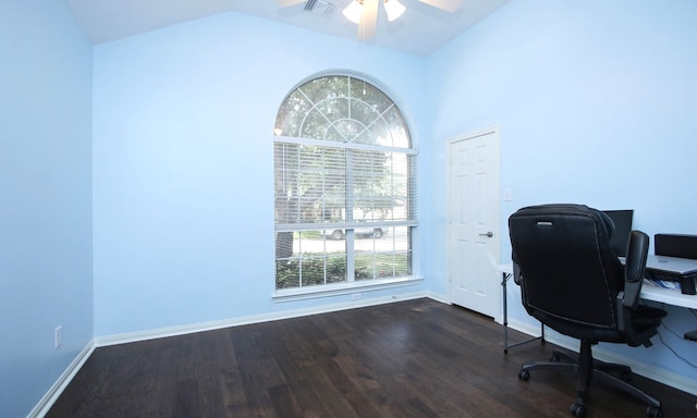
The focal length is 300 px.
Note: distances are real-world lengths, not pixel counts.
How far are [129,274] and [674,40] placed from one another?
175 inches

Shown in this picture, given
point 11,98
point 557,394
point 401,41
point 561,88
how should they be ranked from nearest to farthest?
point 11,98
point 557,394
point 561,88
point 401,41

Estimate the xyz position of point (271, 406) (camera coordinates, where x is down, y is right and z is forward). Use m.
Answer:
(1.17, -0.45, 1.79)

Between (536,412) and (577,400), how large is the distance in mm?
230

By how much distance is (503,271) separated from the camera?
241cm

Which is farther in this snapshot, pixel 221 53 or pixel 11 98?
pixel 221 53

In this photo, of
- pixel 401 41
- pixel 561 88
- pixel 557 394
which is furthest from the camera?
pixel 401 41

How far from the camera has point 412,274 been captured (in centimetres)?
410

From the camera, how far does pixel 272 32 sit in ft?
10.6

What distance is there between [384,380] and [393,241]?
2.12m

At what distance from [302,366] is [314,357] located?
15 centimetres

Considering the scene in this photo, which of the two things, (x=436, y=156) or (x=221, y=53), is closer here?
(x=221, y=53)

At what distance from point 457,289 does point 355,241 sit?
52.9 inches

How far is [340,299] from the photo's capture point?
3547 millimetres

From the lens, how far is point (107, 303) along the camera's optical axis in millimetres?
2641

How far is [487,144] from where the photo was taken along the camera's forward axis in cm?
323

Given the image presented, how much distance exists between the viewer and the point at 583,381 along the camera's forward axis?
174cm

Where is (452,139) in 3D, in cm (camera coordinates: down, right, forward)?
(-83, 125, 365)

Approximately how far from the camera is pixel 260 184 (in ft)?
10.4

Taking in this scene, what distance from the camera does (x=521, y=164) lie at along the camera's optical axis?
2.89 m

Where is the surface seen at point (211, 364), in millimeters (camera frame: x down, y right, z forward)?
(1177, -1037, 2305)

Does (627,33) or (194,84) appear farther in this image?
(194,84)

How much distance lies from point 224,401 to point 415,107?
3.72 metres
